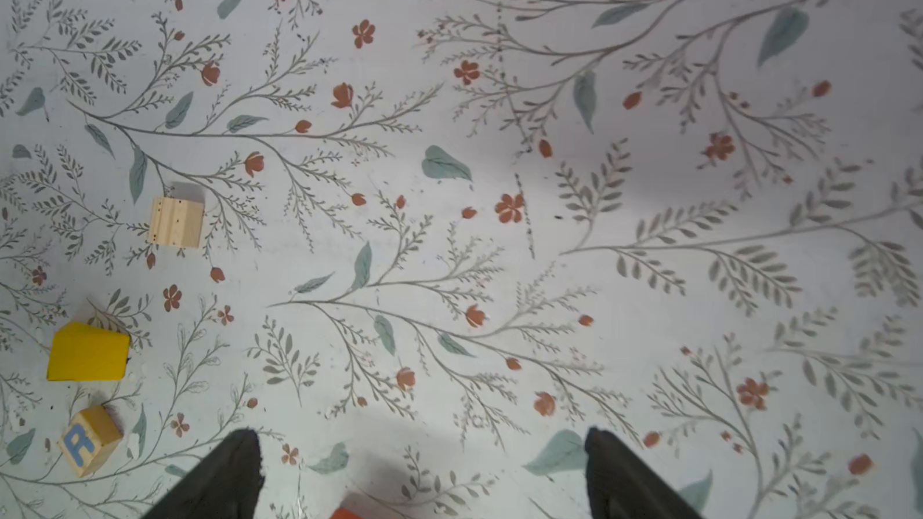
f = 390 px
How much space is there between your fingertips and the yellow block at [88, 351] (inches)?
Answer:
11.2 inches
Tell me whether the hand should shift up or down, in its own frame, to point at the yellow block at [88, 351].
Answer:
down
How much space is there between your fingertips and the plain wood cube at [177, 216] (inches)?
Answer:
9.4 inches
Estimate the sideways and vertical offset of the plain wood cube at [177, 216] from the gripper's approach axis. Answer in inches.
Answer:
6.3 inches left and 0.8 inches down
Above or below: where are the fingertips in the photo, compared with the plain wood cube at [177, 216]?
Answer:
below
